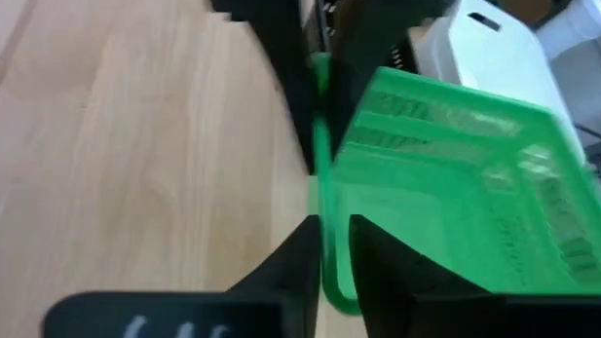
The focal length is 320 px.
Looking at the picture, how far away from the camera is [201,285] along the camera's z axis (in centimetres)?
20.2

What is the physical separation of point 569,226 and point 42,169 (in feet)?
1.020

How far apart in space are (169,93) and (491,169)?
24.6 cm

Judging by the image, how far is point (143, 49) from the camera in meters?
0.243

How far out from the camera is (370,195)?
210 mm

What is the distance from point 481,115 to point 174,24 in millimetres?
243

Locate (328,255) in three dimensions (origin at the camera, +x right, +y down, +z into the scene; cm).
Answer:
(0.9, 2.7, 9.7)

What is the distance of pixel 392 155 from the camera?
223mm

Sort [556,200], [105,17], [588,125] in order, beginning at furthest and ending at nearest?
1. [588,125]
2. [105,17]
3. [556,200]

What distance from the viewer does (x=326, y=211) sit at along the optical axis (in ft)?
0.337

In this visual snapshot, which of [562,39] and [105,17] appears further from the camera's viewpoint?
[562,39]

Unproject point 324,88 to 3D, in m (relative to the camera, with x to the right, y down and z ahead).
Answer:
(0.009, -0.031, 0.121)

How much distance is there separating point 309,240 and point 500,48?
1.283ft

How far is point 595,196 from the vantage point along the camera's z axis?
0.172 m

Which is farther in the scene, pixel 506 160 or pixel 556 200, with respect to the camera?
pixel 506 160

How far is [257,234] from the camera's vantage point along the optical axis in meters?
0.232

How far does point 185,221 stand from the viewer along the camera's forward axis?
0.212 metres

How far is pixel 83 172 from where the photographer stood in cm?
19.4

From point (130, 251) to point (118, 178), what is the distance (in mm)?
47

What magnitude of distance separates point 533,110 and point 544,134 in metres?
0.020

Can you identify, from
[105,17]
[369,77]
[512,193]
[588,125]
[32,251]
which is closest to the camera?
[369,77]

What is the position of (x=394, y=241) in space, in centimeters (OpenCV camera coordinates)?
(2.5, 1.9, 8.3)

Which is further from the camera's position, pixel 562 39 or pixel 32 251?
pixel 562 39
